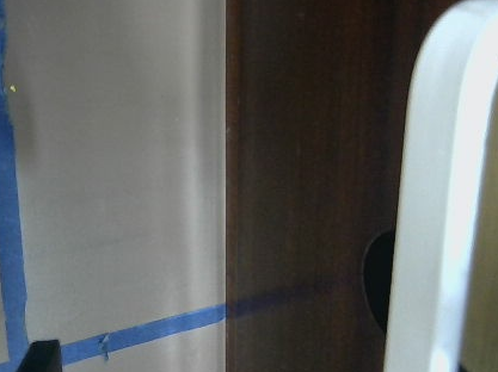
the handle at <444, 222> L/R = right
